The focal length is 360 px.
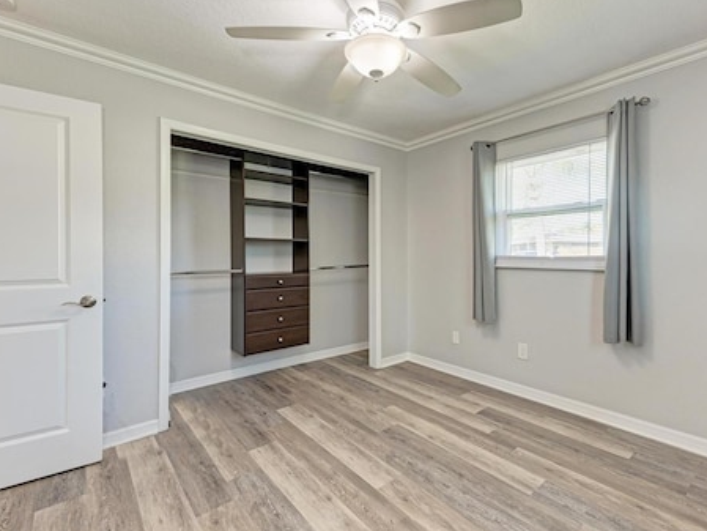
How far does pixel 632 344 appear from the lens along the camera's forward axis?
2241 millimetres

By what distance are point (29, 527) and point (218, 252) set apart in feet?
7.08

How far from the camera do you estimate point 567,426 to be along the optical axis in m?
2.41

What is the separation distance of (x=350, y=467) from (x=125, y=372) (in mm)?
1595

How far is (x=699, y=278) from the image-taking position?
1965mm

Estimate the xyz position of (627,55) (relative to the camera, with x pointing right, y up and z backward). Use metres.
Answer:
(1.74, 1.33, -2.05)

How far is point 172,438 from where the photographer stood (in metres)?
2.57

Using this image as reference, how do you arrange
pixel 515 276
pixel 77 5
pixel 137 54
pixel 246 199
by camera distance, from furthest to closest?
pixel 246 199
pixel 515 276
pixel 137 54
pixel 77 5

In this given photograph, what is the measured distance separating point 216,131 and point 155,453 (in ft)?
7.24

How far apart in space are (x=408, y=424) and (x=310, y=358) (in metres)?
1.82

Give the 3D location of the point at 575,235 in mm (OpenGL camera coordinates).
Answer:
(1714, 231, -2581)

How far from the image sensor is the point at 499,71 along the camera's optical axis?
7.71 feet

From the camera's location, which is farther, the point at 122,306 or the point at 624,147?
the point at 122,306

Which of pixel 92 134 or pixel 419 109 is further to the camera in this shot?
pixel 419 109

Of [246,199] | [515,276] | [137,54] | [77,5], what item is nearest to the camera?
[77,5]

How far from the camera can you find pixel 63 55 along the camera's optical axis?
233cm

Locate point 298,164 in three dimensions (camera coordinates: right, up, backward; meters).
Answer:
(-0.52, 1.01, -3.66)

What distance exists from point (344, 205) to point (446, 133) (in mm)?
1466

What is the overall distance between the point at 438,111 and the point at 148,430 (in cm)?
326

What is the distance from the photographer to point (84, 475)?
2232 mm

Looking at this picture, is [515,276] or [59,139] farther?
[515,276]

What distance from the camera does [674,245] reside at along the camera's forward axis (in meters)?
2.06

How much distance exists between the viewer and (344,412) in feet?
9.25
